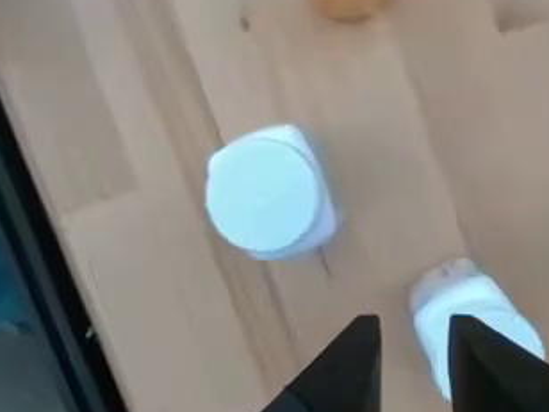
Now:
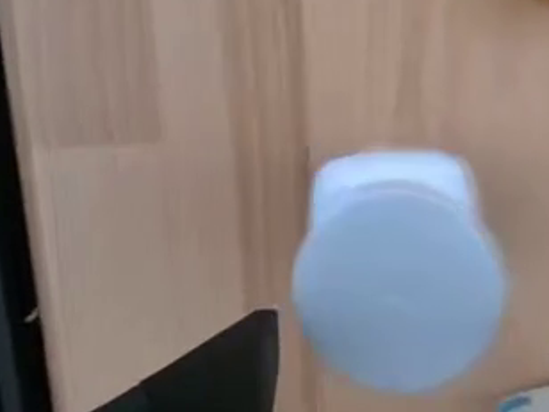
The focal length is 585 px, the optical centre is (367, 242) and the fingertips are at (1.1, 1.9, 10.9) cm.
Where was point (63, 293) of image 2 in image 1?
[106, 313]
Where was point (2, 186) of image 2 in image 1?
[48, 247]
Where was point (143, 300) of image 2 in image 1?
[158, 299]
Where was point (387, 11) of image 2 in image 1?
[251, 61]
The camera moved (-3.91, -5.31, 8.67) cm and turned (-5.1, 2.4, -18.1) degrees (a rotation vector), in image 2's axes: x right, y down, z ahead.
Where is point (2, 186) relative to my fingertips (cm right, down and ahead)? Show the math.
Match in image 1: (48, 247)
Lens distortion: small
Corrected for the turn = (48, 247) rotated by (5.1, -2.4, 18.1) degrees = (35, 88)
Shift in y = 88 - 186 = -98 px
Pixels from centre = 88 - 242 = -154 px
Depth = (focal length × move down - pixels from centre × move ahead) / shift = (585 × (-5.31) - (-154) × 8.67) / (-98) = (-3106.35 - (-1335.18)) / (-98) = -1771.17 / (-98) = 18.1 cm
Right of the camera = (x - centre x) × depth / focal length = (2 - 367) × 18.1 / 585 = -11.3 cm
Down from the camera = (y - centre y) × depth / focal length = (186 - 242) × 18.1 / 585 = -1.7 cm
From the fingertips = (right, down, depth) - fingertips = (-11.3, -1.7, 18.1) - (1.1, 1.9, 10.9) = (-12.4, -3.6, 7.2) cm
Would closing now pinch that exact spot? no
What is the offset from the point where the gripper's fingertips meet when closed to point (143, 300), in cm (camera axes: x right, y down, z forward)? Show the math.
Match in image 1: (158, 299)
Lens distortion: small
Corrected for the turn = (158, 299) rotated by (5.1, -2.4, 18.1) degrees = (131, 175)
Shift in y = 175 - 300 = -125 px
Pixels from centre = 175 - 242 = -67 px
Depth = (focal length × move down - pixels from centre × move ahead) / shift = (585 × (-5.31) - (-67) × 8.67) / (-125) = (-3106.35 - (-580.89)) / (-125) = -2525.46 / (-125) = 20.2 cm
Right of the camera = (x - centre x) × depth / focal length = (143 - 367) × 20.2 / 585 = -7.7 cm
Down from the camera = (y - centre y) × depth / focal length = (300 - 242) × 20.2 / 585 = 2.0 cm
From the fingertips = (right, down, depth) - fingertips = (-7.7, 2.0, 20.2) - (1.1, 1.9, 10.9) = (-8.8, 0.1, 9.3) cm
Would closing now pinch that exact spot? no
